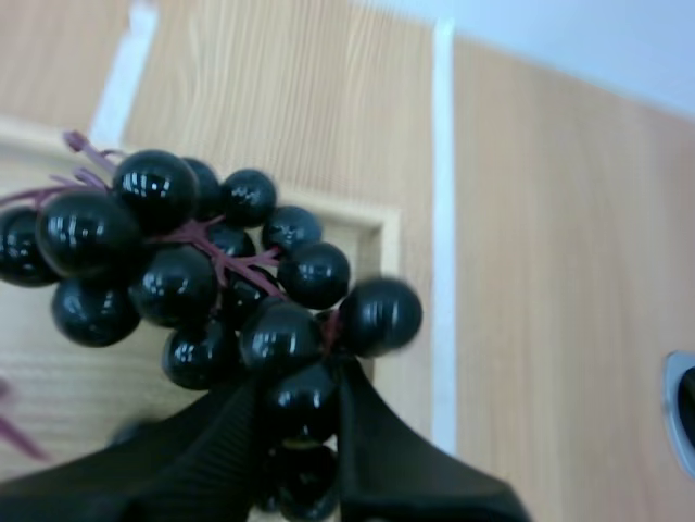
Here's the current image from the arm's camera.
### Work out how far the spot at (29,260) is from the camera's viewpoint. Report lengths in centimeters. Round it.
10 centimeters

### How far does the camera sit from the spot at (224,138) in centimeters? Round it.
24 centimeters

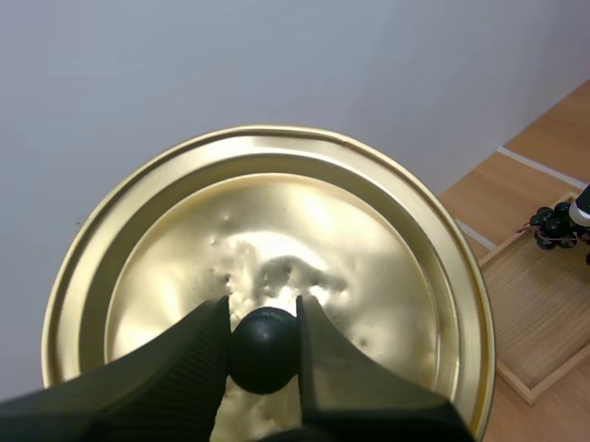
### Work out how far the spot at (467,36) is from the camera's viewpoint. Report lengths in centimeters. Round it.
47 centimeters

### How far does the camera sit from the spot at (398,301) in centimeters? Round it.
15 centimeters

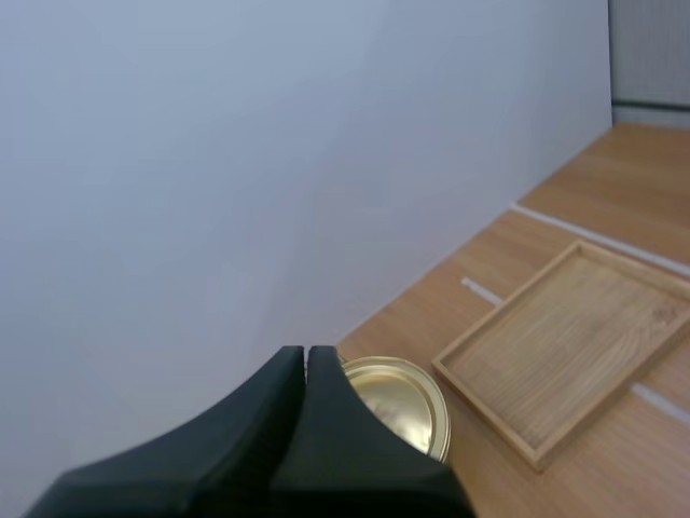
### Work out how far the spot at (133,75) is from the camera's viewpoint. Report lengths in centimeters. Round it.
38 centimeters

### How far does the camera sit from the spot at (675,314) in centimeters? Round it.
45 centimeters

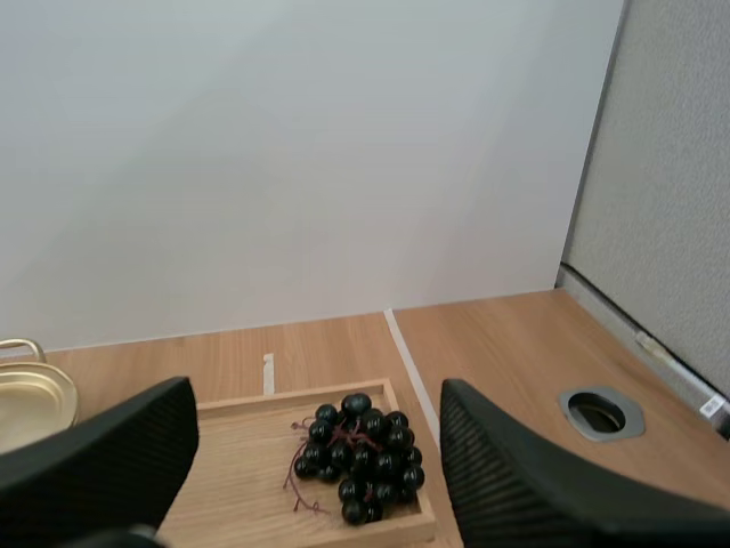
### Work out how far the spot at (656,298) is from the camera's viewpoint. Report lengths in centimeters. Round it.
50 centimeters

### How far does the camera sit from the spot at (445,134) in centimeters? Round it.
50 centimeters

